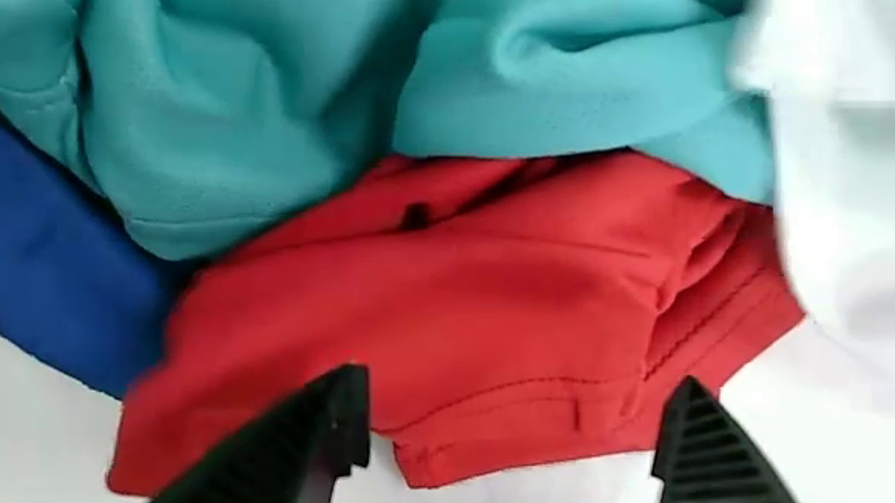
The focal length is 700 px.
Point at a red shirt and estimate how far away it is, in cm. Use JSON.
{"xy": [496, 289], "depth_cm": 13.6}
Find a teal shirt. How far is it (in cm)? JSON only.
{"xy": [295, 57], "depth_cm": 14.5}
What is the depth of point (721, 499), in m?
0.094
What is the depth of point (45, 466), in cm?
21.6
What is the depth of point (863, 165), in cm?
14.3
